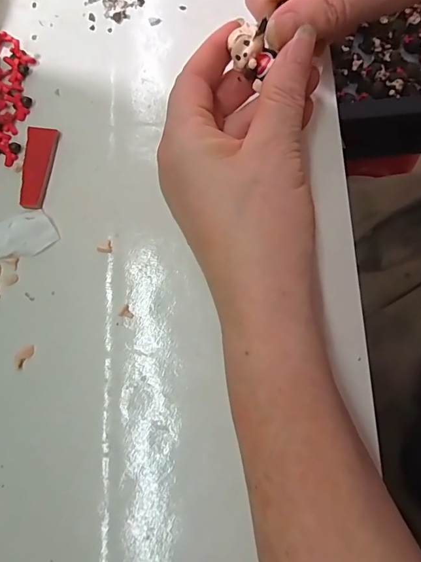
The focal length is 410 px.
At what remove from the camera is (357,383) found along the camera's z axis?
21.5 centimetres

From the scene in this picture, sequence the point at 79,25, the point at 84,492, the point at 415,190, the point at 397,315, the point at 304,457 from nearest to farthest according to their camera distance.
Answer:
the point at 304,457 → the point at 84,492 → the point at 79,25 → the point at 397,315 → the point at 415,190

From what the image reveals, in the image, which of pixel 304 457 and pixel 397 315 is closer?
pixel 304 457

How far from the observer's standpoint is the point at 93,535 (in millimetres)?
213

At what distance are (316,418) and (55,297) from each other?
0.493 ft

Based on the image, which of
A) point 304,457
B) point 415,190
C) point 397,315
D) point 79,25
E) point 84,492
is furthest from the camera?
point 415,190

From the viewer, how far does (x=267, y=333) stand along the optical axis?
154 mm

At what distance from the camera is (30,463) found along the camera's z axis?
0.21 metres

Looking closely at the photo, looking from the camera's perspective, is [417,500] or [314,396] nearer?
[314,396]

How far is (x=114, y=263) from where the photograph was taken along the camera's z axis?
0.750 ft

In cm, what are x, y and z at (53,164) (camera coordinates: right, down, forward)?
(-9.4, -7.0, 23.4)

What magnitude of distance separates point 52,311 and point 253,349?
0.13 metres

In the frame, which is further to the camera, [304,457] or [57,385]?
[57,385]

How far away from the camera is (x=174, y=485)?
0.21 metres

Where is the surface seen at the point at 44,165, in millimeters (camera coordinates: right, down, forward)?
(-98, -68, 231)

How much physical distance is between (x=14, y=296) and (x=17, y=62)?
14.6 cm

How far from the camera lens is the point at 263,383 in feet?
0.51

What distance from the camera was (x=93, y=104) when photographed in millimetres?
242

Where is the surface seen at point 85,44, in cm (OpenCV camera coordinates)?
(-8.1, -15.3, 24.7)

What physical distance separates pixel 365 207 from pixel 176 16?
225mm

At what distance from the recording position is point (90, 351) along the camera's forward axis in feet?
0.73

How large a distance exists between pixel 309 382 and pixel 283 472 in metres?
0.03

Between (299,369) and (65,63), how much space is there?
0.23 metres
